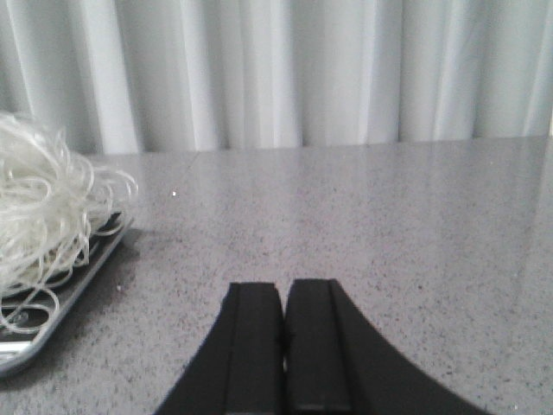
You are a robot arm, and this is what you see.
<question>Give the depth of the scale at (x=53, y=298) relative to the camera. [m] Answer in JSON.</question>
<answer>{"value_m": 0.274}</answer>
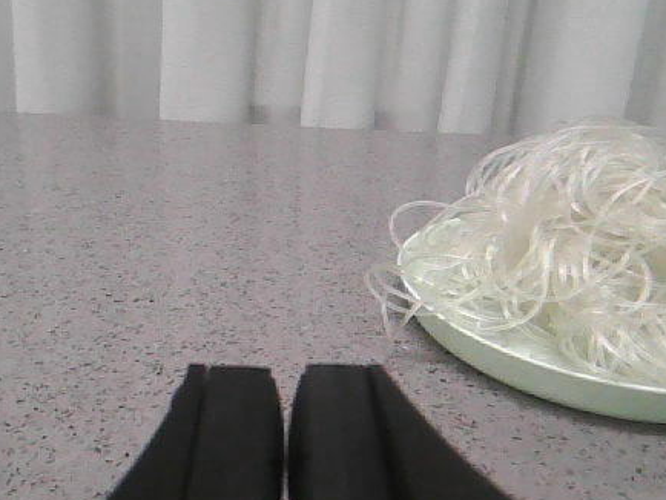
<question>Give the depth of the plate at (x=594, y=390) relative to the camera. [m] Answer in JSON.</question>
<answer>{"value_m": 0.278}</answer>
